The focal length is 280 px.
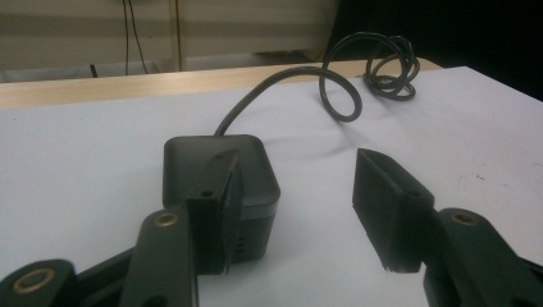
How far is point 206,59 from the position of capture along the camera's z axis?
5.165 ft

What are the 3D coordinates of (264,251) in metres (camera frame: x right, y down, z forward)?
(-0.005, 0.063, 0.178)

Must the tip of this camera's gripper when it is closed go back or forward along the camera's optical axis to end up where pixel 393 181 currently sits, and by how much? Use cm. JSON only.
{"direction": "back", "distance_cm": 4.3}

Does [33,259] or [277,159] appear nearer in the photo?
[33,259]

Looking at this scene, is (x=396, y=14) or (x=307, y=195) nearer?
(x=307, y=195)

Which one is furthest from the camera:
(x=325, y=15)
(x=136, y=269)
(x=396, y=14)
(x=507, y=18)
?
(x=325, y=15)

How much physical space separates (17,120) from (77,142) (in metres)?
0.065

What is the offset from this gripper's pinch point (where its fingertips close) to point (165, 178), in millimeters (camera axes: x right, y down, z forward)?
(-65, 5, 32)

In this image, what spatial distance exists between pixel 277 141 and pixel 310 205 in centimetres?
8.1

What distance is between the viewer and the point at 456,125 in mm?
360

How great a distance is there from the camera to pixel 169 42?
1.282 metres

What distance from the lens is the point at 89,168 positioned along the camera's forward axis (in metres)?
0.218

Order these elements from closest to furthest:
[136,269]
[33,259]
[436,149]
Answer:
[136,269], [33,259], [436,149]

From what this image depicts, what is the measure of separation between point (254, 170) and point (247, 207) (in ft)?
0.081

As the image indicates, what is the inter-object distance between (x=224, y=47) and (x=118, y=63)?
0.514 metres

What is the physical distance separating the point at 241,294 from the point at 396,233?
125 mm

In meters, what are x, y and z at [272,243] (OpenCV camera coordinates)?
(0.000, 0.062, 0.191)

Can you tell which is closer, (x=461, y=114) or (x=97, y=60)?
(x=461, y=114)

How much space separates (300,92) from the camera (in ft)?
1.188

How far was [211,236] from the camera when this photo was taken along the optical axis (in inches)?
2.99

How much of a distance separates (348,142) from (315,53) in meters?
1.547

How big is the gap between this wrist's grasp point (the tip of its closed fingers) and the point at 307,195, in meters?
0.121

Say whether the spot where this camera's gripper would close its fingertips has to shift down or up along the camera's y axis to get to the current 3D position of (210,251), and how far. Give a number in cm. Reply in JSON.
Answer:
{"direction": "down", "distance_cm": 2.0}

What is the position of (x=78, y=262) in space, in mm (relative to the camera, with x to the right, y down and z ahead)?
(-114, 64, 162)

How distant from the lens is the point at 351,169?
0.262m

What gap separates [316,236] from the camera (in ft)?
0.659

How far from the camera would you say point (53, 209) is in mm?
186
